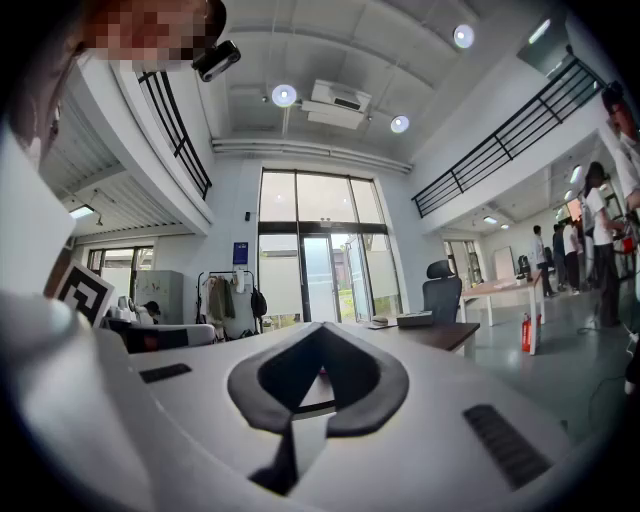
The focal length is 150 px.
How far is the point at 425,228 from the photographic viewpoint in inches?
155.35

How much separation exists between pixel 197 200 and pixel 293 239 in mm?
2122

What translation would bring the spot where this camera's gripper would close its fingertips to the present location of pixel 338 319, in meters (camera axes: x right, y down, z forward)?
(0.358, 1.488, 3.020)

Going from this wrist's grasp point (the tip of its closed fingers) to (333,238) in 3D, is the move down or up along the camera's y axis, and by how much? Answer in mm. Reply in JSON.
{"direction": "up", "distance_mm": 340}

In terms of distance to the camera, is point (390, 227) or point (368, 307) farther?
point (390, 227)

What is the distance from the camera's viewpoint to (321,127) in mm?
3840

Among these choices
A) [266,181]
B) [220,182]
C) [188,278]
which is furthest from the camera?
[266,181]

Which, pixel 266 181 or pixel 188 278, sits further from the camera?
pixel 266 181

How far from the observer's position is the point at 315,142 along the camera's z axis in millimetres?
3906

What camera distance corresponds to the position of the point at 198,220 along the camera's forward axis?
2304mm

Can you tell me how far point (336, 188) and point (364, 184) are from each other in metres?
1.055

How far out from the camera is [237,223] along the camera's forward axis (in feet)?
9.579

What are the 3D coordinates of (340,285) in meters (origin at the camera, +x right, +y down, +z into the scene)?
(0.441, 0.880, 3.616)

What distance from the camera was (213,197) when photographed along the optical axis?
2934 mm

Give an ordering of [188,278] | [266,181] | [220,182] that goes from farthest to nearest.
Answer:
[266,181] → [220,182] → [188,278]

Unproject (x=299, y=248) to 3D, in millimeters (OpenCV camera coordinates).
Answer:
(-523, -28, 3378)

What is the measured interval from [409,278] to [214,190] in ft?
17.437

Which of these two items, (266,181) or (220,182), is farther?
(266,181)

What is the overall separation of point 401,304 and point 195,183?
5.661 meters

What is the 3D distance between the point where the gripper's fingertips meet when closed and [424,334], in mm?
834

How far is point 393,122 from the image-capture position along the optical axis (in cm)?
303.3

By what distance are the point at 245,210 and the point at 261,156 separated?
5.755 ft

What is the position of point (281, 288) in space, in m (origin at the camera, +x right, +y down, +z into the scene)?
(-0.876, 0.829, 3.088)

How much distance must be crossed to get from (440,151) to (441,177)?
0.821 meters

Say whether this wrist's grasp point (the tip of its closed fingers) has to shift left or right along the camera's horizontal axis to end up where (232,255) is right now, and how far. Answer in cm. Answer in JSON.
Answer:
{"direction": "left", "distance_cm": 177.8}

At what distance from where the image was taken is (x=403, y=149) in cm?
424.8

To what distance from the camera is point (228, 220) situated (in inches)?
113.76
